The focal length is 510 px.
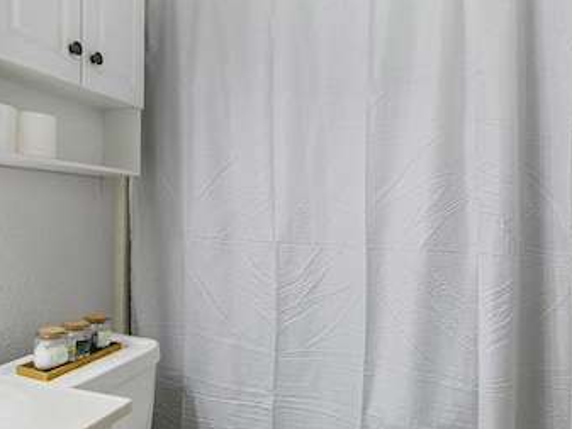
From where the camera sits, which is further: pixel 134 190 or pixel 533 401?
pixel 134 190

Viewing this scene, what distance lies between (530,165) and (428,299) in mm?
431

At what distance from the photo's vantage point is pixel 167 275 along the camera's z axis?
1.68 m

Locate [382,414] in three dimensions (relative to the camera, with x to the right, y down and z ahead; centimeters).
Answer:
(26, 56, 143)

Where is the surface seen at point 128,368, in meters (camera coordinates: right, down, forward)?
(-0.40, 0.39, 1.26)

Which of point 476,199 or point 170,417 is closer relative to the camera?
point 476,199

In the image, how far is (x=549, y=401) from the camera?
1.36m

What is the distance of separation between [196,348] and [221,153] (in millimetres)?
634

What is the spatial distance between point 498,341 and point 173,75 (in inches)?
48.6

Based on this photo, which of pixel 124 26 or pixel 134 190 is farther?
pixel 134 190

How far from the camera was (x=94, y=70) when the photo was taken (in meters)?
1.30

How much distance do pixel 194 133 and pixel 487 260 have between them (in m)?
0.93

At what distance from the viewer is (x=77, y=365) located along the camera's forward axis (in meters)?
1.16

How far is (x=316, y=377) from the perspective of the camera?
4.96ft

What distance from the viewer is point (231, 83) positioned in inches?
63.1

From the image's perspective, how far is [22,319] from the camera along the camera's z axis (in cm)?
128

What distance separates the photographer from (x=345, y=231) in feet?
4.87

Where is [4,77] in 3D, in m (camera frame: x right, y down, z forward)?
(-0.68, -0.33, 1.18)

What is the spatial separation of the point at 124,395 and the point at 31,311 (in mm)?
344

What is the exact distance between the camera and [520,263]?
1365 mm

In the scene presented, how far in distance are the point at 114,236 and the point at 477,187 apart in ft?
3.70
